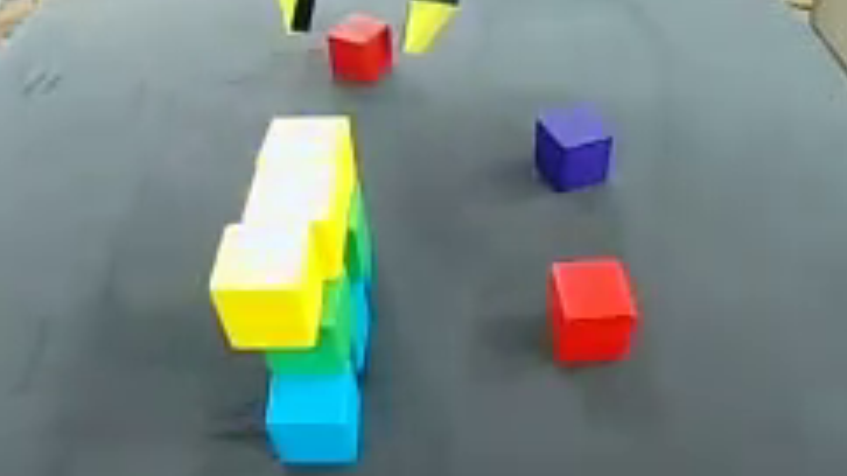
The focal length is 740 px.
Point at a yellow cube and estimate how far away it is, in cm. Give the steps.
Pixel: (260, 271)
Endpoints: (266, 225), (266, 348)
Span in the image = 348 - 225 = 123 px
Actual span ~ 4.1 cm
Depth = focal length * actual span / span in the image = 740 * 4.1 / 123 = 24.7 cm
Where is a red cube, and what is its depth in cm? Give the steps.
Pixel: (589, 295)
Endpoints: (593, 260), (593, 362)
Span in the image = 362 - 260 = 102 px
Actual span ~ 4.3 cm
Depth = focal length * actual span / span in the image = 740 * 4.3 / 102 = 31.2 cm
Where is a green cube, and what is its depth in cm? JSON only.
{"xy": [330, 348], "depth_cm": 26.3}
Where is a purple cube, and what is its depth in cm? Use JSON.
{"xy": [572, 138], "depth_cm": 36.0}
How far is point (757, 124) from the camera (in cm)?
42.0
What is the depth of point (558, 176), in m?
0.37
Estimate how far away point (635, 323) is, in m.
0.30
